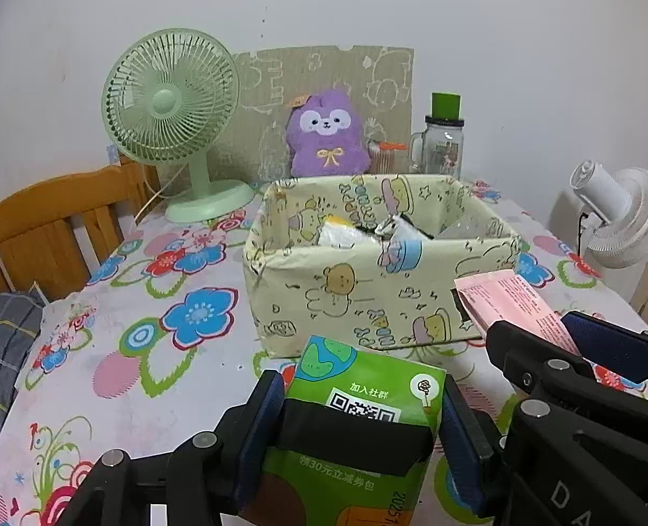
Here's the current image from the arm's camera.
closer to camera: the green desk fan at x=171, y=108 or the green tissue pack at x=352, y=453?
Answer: green tissue pack
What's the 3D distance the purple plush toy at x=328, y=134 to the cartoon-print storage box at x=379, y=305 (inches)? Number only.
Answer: 16.1
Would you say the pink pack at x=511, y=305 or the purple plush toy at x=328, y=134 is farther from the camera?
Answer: purple plush toy
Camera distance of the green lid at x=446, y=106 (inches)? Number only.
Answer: 19.5
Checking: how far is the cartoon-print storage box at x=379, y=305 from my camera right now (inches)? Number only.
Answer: 8.7
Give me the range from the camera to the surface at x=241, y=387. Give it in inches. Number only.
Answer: 9.1
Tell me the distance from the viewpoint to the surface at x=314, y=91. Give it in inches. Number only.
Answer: 23.5
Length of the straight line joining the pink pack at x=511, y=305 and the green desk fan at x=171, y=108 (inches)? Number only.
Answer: 18.2
